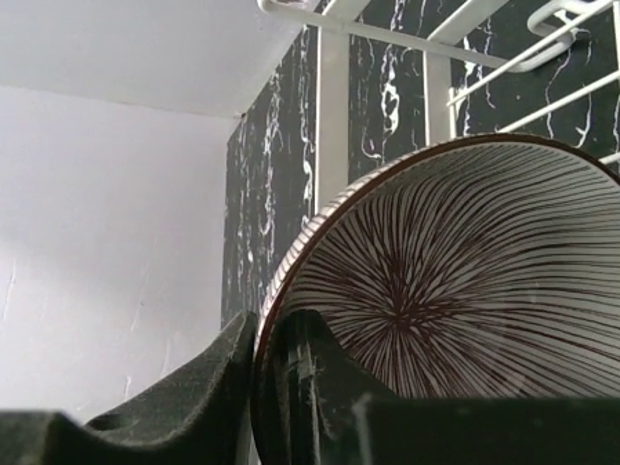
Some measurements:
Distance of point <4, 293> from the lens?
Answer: 804 mm
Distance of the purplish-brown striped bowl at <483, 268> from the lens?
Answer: 169 mm
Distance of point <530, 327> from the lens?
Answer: 172 mm
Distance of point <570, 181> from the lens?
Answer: 148 mm
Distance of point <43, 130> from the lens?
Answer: 849 mm
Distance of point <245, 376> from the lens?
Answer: 118 mm
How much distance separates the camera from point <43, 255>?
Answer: 830 mm
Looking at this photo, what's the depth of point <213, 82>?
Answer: 812 mm
